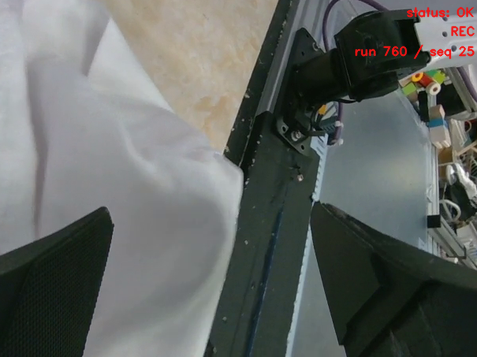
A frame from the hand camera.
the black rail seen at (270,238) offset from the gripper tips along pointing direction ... 10.2 cm
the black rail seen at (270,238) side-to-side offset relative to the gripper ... right: 6.1 cm
